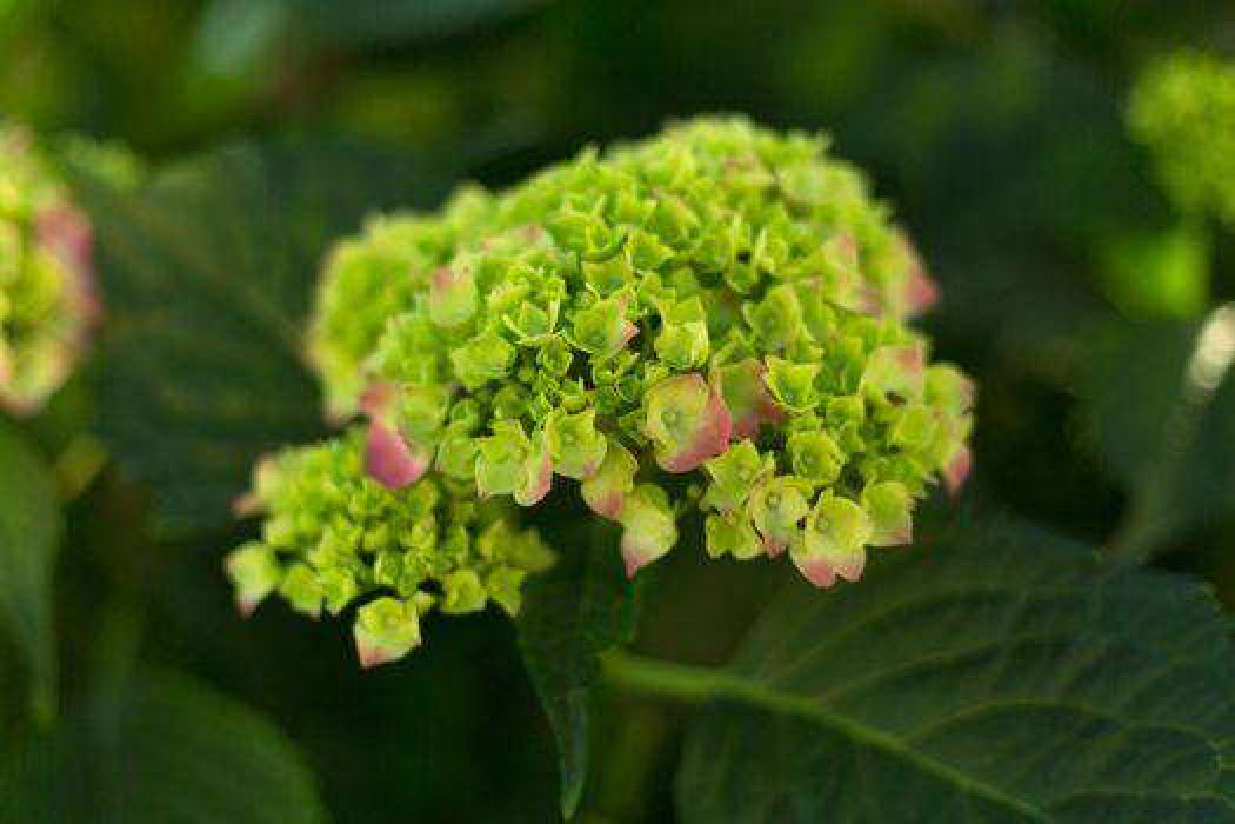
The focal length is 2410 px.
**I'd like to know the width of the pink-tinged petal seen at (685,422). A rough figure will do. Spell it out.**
thirteen millimetres

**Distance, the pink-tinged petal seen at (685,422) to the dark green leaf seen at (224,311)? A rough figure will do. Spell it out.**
one hundred fifty-eight millimetres

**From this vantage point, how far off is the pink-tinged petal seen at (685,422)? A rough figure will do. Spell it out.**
three hundred thirty-six millimetres

